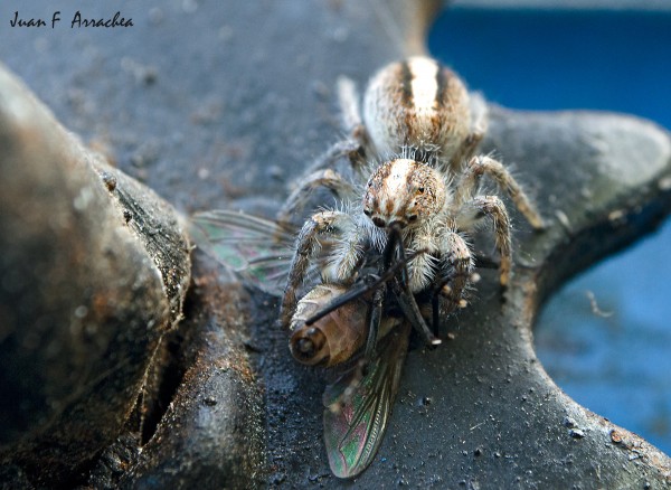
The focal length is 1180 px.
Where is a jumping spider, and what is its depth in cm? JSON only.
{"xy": [406, 185], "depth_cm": 4.2}
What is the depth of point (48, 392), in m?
0.034
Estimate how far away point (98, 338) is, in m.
0.034
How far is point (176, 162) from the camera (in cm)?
5.1
